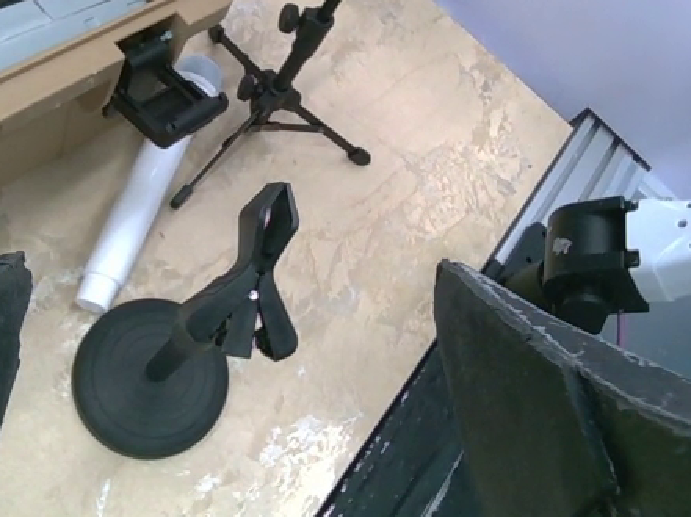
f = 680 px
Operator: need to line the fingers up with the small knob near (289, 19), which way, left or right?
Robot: The small knob near (289, 19)? right.
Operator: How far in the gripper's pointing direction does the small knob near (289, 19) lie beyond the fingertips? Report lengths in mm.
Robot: 326mm or so.
